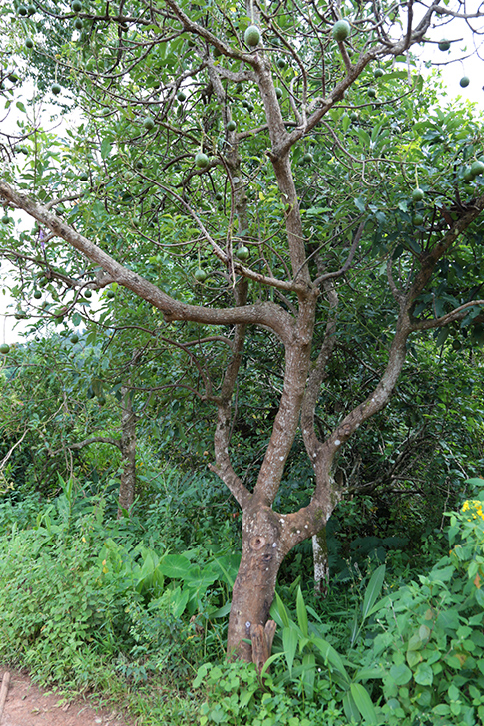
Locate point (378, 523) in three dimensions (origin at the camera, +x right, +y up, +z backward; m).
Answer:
(1.31, -1.53, -4.69)

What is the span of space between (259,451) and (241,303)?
127 centimetres

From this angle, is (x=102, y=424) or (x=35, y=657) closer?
(x=35, y=657)

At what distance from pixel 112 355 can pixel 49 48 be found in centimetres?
596

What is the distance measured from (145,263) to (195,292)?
487 millimetres

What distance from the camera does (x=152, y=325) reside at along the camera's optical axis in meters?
3.27

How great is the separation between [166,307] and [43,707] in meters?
2.42

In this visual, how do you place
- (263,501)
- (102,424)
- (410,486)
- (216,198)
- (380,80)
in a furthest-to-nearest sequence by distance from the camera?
(102,424) > (410,486) > (216,198) > (263,501) > (380,80)

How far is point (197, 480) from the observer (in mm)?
4241

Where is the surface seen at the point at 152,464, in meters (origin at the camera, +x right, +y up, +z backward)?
(-1.09, -1.23, -5.94)

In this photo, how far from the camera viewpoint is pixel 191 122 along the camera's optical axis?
11.8 ft

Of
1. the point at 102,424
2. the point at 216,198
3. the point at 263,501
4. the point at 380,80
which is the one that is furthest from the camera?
the point at 102,424

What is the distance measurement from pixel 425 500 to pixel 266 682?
7.75 ft

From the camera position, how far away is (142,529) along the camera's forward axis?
479cm

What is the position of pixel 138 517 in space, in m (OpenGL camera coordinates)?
(-1.06, -1.58, -5.01)

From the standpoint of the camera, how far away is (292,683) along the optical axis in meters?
2.62

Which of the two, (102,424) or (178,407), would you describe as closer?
(178,407)

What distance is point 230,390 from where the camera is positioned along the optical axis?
3.46 m

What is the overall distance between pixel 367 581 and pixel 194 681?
66.4 inches

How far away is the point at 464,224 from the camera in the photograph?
103 inches

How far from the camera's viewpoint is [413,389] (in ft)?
13.1

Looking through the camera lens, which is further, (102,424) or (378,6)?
(102,424)

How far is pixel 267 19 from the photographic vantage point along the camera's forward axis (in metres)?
2.25
